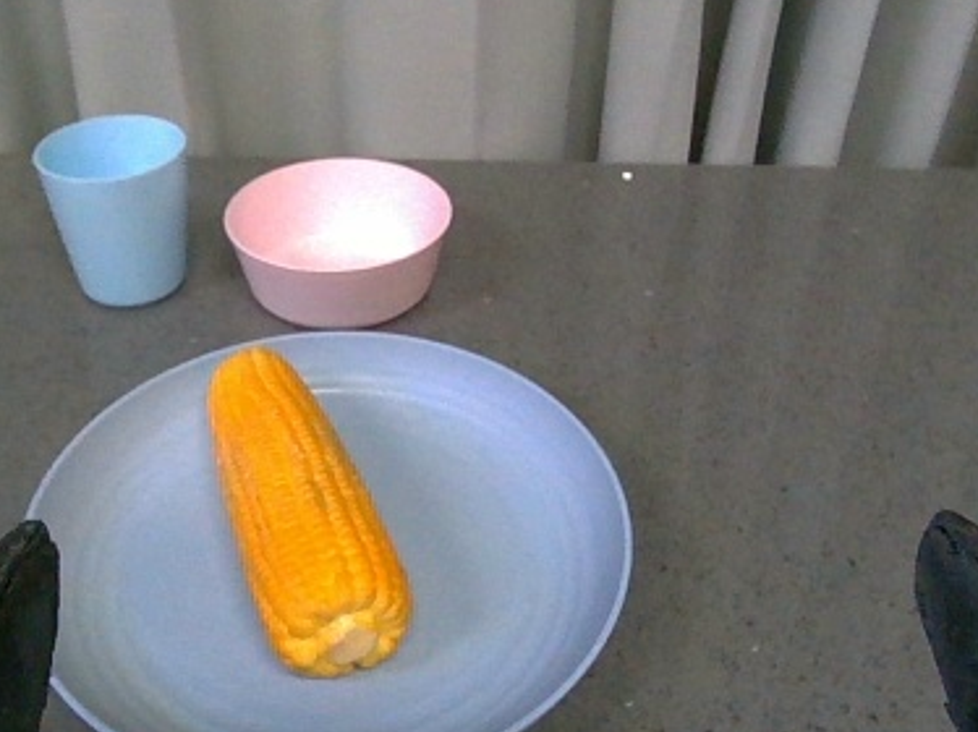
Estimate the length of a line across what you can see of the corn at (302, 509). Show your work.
Actual size ≈ 4.9 cm
Edges: (236, 536), (364, 485)
Size in pixels = √((364 - 236)² + (536 - 485)²) = 138 px
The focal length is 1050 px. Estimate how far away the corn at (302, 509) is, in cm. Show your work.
Depth = focal length × actual size / size in pixels = 1050 × 4.9 / 138 = 37.3 cm
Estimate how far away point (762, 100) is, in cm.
67.5
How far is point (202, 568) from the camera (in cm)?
39.9
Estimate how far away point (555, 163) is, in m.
0.71
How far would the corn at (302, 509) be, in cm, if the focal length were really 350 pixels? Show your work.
Depth = focal length × actual size / size in pixels = 350 × 4.9 / 138 = 12.4 cm
